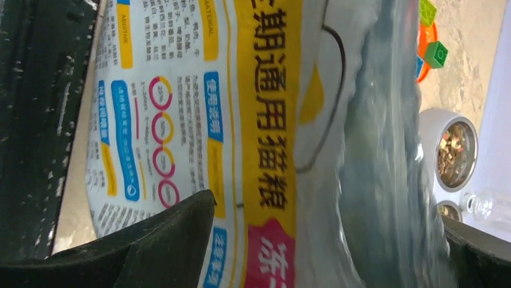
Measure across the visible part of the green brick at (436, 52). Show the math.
Actual size: about 4.1 cm
Edges: (431, 67), (440, 42)
Apparent size = sqrt((440 - 431)^2 + (67 - 42)^2) = 27 px
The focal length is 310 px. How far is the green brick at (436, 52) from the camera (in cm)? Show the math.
Distance = focal length * actual size / apparent size = 310 * 4.1 / 27 = 47.1 cm
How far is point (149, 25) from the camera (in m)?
0.16
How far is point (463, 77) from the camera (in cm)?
61.0
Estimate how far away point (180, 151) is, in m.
0.16
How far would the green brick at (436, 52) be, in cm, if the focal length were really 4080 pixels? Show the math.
Distance = focal length * actual size / apparent size = 4080 * 4.1 / 27 = 619.6 cm
